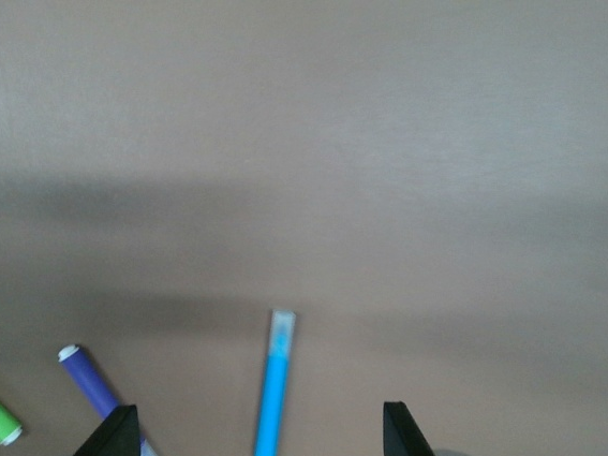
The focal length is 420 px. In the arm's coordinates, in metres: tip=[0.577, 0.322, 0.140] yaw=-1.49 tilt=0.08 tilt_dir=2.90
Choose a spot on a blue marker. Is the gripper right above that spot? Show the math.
Blue marker: at (282, 319)
Spot straight below the gripper: (277, 301)
Gap right in the picture ≈ 0.004 m
Gap up in the picture ≈ -0.013 m
Picture right, in the arm's axes = (cos(yaw), sin(yaw)) = (cos(-1.49), sin(-1.49)) = (0.081, -0.997)
Picture up, in the arm's axes = (-sin(yaw), cos(yaw)) = (0.997, 0.081)
Move = gap right × picture right + gap up × picture up = 0.004 × (0.081, -0.997) + (-0.013) × (0.997, 0.081) = (-0.013, -0.005) m
Goal = tip + move = (0.577, 0.322) + (-0.013, -0.005) = (0.564, 0.317) m
Length of the move = √((-0.013)² + (-0.005)²) = 0.014 m
Lined up (within 0.02 m)? 0.014 < 0.02, so yes
